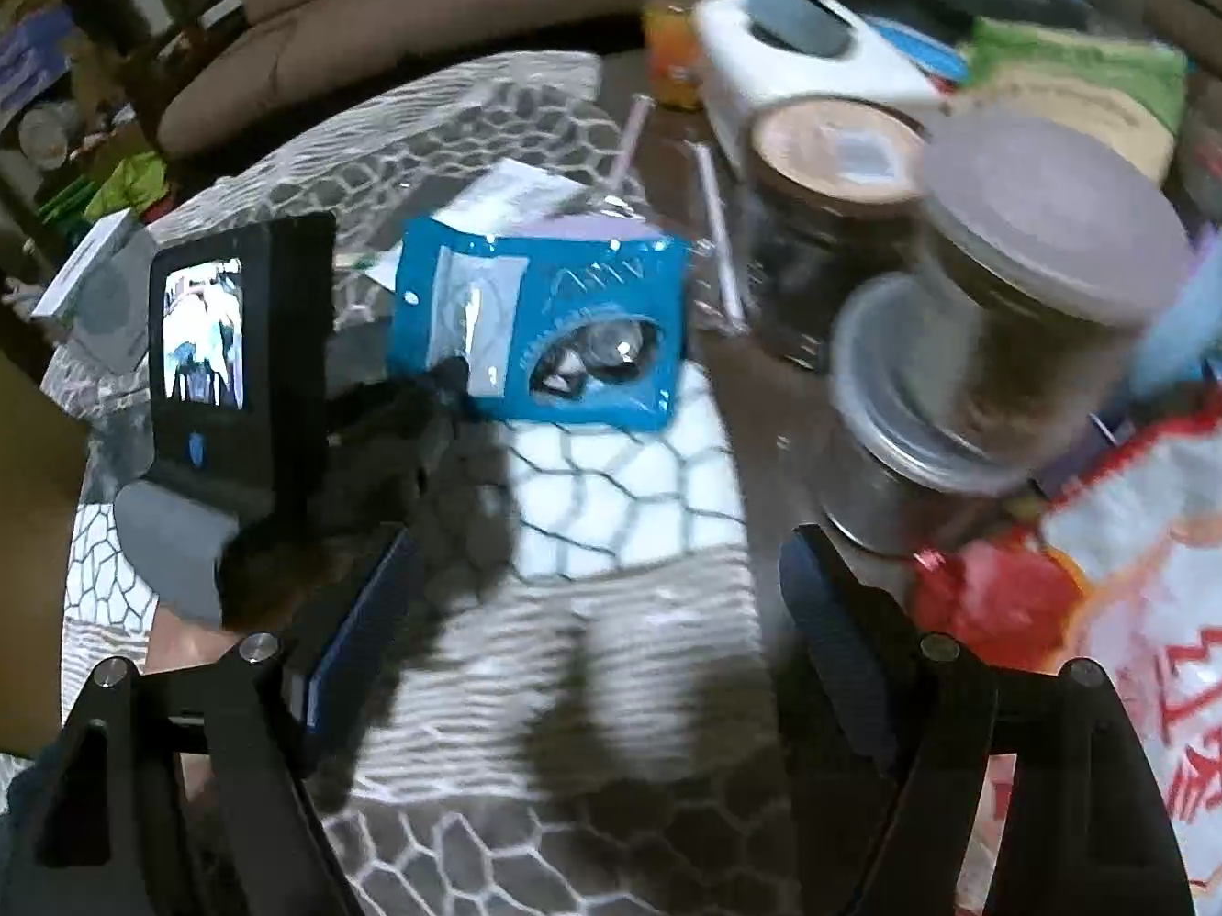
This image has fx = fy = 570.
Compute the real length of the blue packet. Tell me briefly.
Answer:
Physically, the blue packet is about 5.5 in in length.
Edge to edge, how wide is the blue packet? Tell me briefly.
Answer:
Width-wise, the blue packet comes in at 3.6 in.
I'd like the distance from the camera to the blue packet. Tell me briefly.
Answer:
The scene depth at the blue packet is 10.5 in.
